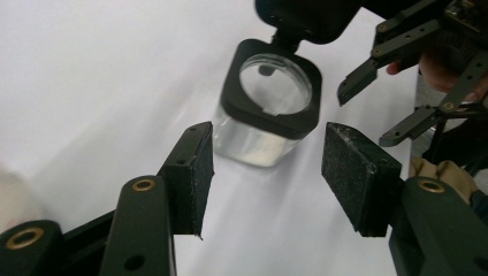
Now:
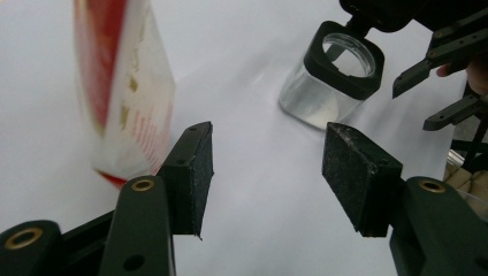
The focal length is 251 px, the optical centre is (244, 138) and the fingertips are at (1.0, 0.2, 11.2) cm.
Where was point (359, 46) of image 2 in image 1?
[290, 65]
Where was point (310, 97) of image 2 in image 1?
[240, 138]
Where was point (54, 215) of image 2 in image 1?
out of view
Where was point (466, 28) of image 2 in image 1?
[412, 19]
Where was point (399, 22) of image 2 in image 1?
[334, 29]
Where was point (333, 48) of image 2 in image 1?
[261, 71]
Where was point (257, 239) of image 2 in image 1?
out of view
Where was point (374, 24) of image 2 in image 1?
[304, 36]
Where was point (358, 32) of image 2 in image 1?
[287, 48]
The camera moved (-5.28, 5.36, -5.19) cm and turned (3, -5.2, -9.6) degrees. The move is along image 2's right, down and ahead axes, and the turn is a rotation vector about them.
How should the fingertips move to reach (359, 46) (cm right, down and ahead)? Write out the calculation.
Same point in image 1: (290, 65)
Lens distortion: small
Without the rotation = (290, 65) rotated by (-3, 5.2, 9.6) degrees = (324, 88)
Shift in y = 88 − 46 = 42 px
Pixels from centre = 88 − 138 = -50 px
Depth = (focal length × move down − pixels from centre × move ahead) ÷ shift = (251 × 5.36 − (-50) × (-5.19)) ÷ 42 = (1345.36 − 259.5) ÷ 42 = 1085.86 ÷ 42 = 25.9 cm
Right of the camera ≈ 12.1 cm
Down from the camera ≈ -9.6 cm
From the fingertips = (right, down, depth) − fingertips = (12.1, -9.6, 25.9) − (1.0, 0.2, 11.2) = (11.1, -9.8, 14.7) cm
Between the fingers? no
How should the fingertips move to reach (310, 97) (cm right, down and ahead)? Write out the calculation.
Same point in image 1: (240, 138)
Lens distortion: small
Without the rotation = (240, 138) rotated by (-3, 5.2, 9.6) degrees = (262, 152)
Shift in y = 152 − 97 = 55 px
Pixels from centre = 152 − 138 = 14 px
Depth = (focal length × move down − pixels from centre × move ahead) ÷ shift = (251 × 5.36 − 14 × (-5.19)) ÷ 55 = (1345.36 − (-72.66)) ÷ 55 = 1418.02 ÷ 55 = 25.8 cm
Right of the camera = (x − centre x) × depth ÷ focal length = (310 − 244) × 25.8 ÷ 251 = 6.8 cm
Down from the camera = (y − centre y) × depth ÷ focal length = (97 − 138) × 25.8 ÷ 251 = -4.2 cm
From the fingertips = (right, down, depth) − fingertips = (6.8, -4.2, 25.8) − (1.0, 0.2, 11.2) = (5.8, -4.4, 14.6) cm
Between the fingers? no
